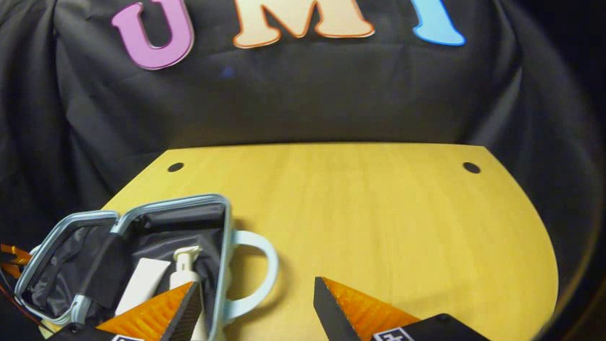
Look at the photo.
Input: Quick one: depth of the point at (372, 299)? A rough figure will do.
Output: Roughly 4 in.
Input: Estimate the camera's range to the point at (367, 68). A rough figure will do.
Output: 21 in from the camera.
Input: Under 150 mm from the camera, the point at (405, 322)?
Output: Yes
